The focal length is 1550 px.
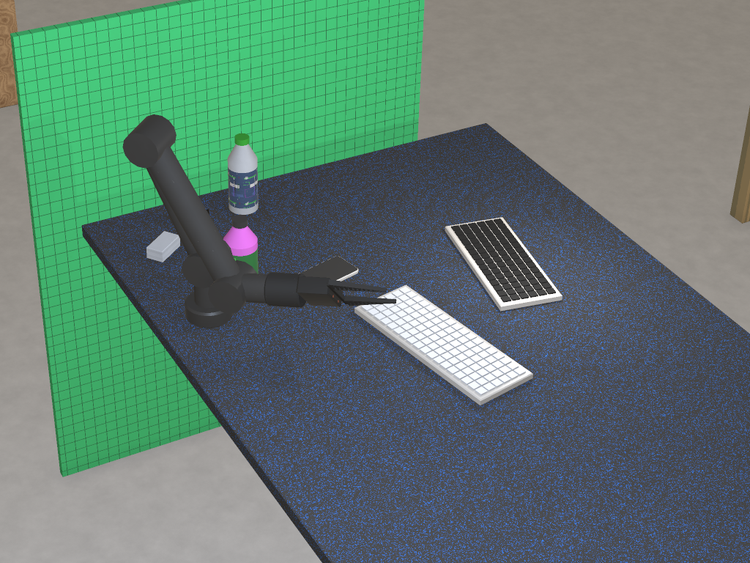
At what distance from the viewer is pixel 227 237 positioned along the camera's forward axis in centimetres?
297.4

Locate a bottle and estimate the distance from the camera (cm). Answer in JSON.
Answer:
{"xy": [242, 177], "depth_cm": 321.9}

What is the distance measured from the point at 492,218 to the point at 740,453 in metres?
0.839

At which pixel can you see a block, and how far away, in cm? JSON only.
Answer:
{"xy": [162, 246], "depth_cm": 311.4}

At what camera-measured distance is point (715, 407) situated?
278.1cm

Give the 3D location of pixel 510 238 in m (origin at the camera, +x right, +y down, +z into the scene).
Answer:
(0.279, -0.088, 3.192)

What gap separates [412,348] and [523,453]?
1.084 feet

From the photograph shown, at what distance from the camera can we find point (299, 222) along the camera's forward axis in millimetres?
3252

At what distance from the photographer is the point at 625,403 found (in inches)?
109.52

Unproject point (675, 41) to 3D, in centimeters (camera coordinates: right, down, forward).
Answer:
(120.1, -95.8, 620.7)

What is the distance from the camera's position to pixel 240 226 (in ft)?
9.696

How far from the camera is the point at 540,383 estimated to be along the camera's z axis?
2.823 m

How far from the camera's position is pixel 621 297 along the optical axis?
305.8 centimetres

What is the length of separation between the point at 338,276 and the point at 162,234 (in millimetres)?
376

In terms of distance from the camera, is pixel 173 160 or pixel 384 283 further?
pixel 384 283

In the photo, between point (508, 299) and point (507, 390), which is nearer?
point (507, 390)

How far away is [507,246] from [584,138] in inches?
96.33

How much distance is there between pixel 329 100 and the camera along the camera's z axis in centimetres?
377.9

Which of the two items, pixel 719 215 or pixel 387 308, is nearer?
pixel 387 308
